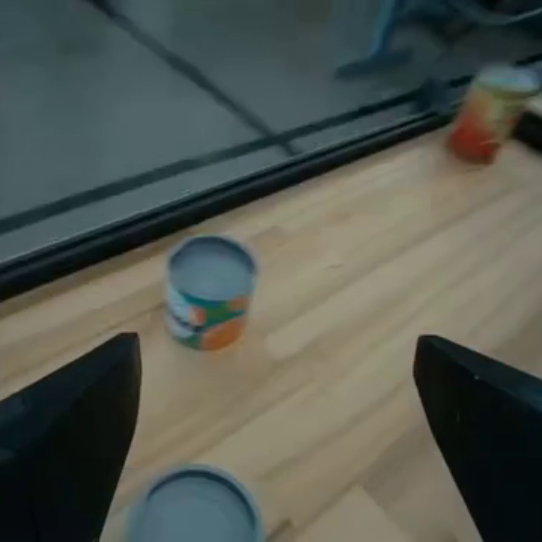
Any idea how wide the carrot-patterned can at pixel column 503, row 89 is? In centimeters, please. about 6.6 cm
please estimate depth for the carrot-patterned can at pixel column 503, row 89
In centimeters, please. about 54.8 cm
